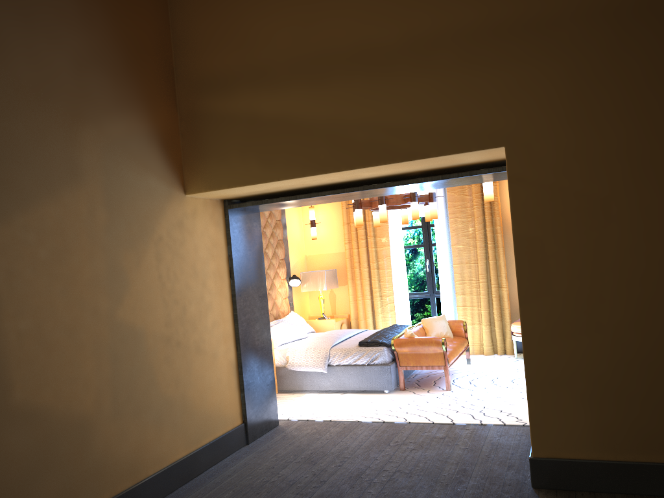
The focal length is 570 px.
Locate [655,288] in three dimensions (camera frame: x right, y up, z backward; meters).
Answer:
(1.92, -0.16, -3.40)

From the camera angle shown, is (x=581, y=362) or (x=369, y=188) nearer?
(x=581, y=362)

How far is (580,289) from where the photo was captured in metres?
3.56

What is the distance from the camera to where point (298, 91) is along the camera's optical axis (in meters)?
4.23

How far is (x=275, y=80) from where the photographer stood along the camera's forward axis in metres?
4.30

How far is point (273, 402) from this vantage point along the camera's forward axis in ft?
18.4

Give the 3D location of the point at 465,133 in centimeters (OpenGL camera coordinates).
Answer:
(88, 84, -379)

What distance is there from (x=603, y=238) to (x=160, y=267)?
3033 mm

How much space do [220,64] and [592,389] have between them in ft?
11.5

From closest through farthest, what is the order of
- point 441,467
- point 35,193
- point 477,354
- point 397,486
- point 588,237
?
1. point 35,193
2. point 588,237
3. point 397,486
4. point 441,467
5. point 477,354

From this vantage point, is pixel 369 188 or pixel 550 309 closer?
pixel 550 309

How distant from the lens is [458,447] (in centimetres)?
458

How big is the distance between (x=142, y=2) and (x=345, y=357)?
4182 millimetres

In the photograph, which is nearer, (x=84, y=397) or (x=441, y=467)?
(x=84, y=397)

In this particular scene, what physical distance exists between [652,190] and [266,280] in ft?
18.0

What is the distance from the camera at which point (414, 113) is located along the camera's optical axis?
154 inches

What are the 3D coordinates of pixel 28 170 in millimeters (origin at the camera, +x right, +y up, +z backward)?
(-1732, 518, -3278)

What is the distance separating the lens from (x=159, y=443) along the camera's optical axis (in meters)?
4.11

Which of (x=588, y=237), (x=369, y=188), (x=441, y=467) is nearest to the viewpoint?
(x=588, y=237)

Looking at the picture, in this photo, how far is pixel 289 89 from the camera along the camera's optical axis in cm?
426

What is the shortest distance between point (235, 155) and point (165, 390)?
1846 mm

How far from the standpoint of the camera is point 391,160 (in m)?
3.98

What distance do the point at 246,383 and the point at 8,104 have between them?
9.76ft
